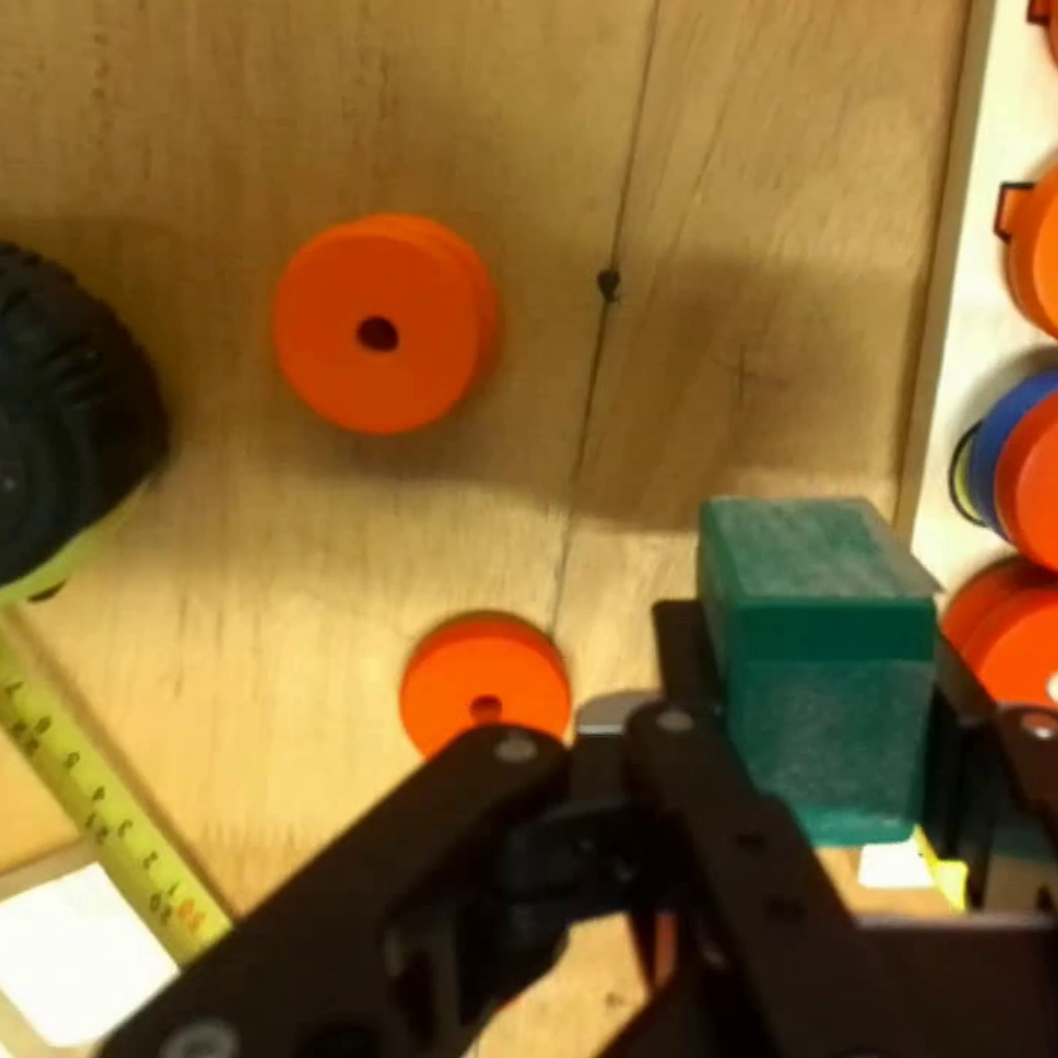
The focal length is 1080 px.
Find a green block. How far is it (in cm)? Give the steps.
Position in the image: (825, 720)
Edge pixels: (719, 672), (936, 672)
Size in the image = 936 - 719 = 217 px
True size ≈ 2.8 cm
Distance from the camera = focal length · true size / size in the image = 1080 · 2.8 / 217 = 13.9 cm
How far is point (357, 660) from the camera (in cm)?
23.6
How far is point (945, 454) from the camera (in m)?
0.217
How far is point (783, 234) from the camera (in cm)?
20.9
